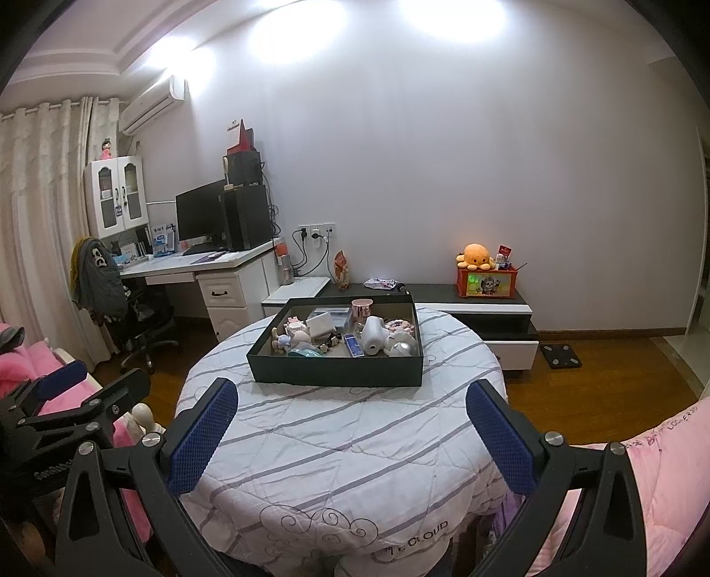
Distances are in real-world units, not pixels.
From point (525, 353) to point (140, 250) it is 314 cm.
The distance of point (463, 270) from point (268, 98) is about 163 cm.
From the viewpoint of this photo, point (268, 98) is 136 cm away.
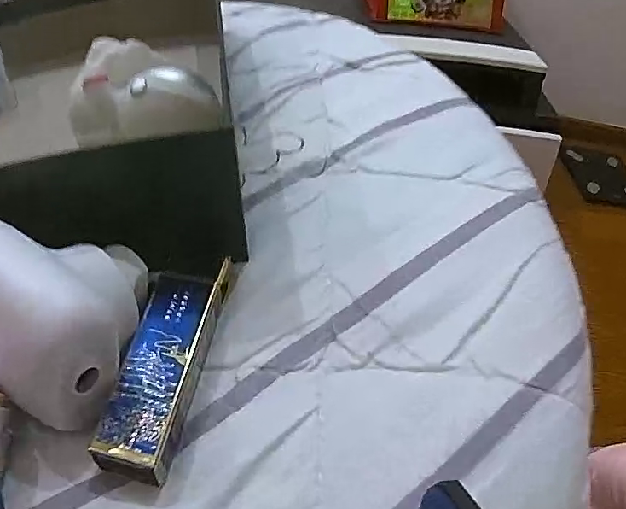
From point (223, 427) to point (311, 50) it is 24 cm.
The distance of point (315, 365) from point (55, 148) is about 18 cm.
From the viewpoint of this photo, point (311, 50) is 31 cm away.
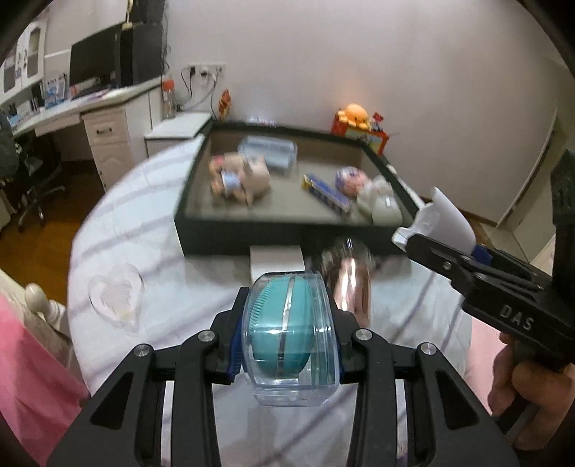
From point (423, 263) to point (242, 255) it is 16 cm.
The distance of point (343, 127) from point (337, 73) is about 38 cm.
From the viewpoint of this photo, point (242, 255) is 22 cm away.
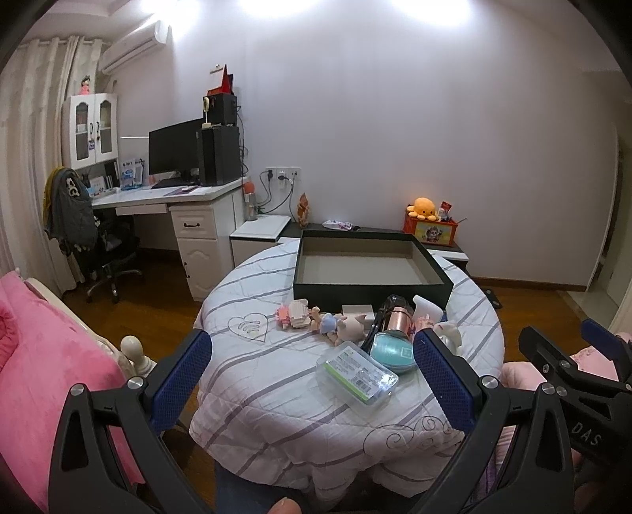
From point (158, 333) to point (224, 304) it is 116 cm.
The distance of point (387, 460) from point (205, 74) is about 213 cm.
From the viewpoint of this photo, point (158, 333) is 121 cm away.
